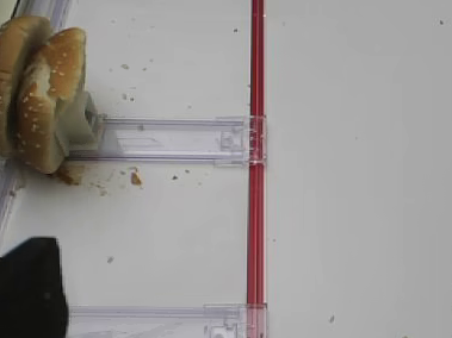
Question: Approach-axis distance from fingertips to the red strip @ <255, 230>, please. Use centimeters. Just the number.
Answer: 22

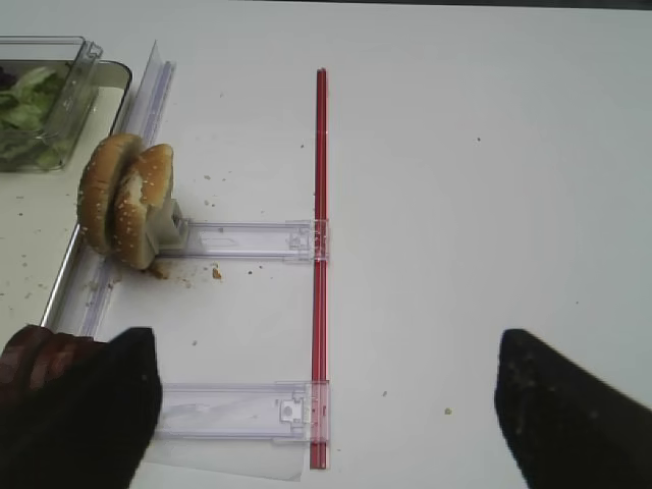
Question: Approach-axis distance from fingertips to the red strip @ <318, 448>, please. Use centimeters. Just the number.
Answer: 14

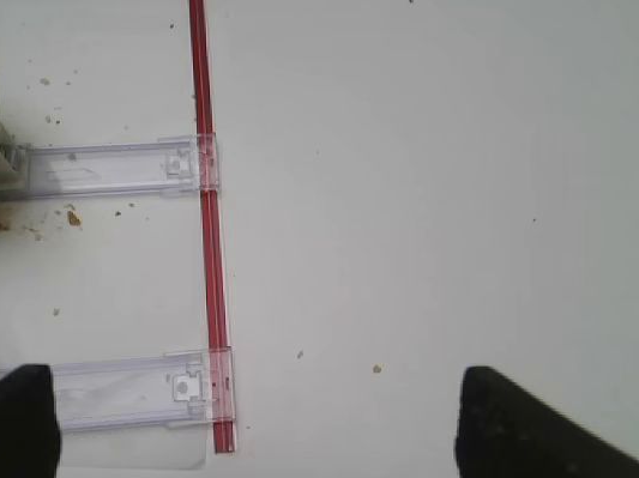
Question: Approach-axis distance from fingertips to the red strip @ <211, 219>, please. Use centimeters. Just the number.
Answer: 24

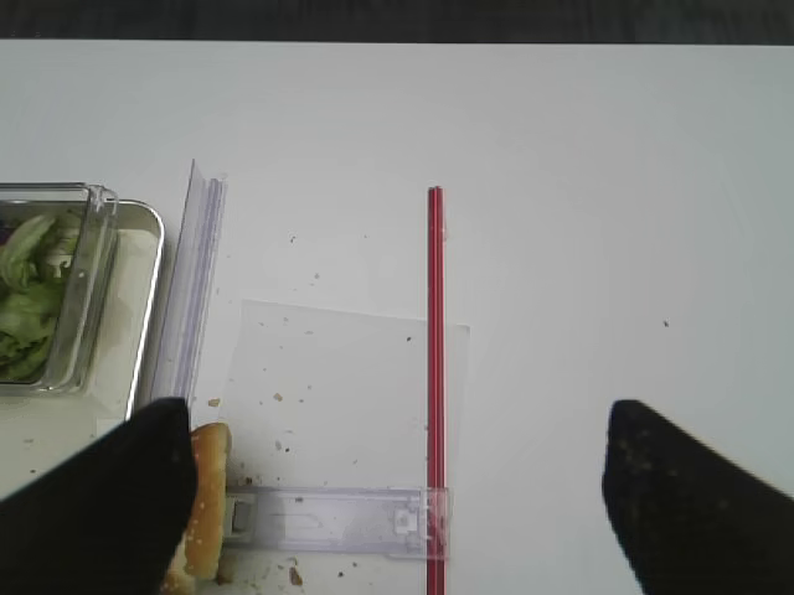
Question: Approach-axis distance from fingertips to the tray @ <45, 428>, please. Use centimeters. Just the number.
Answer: 23

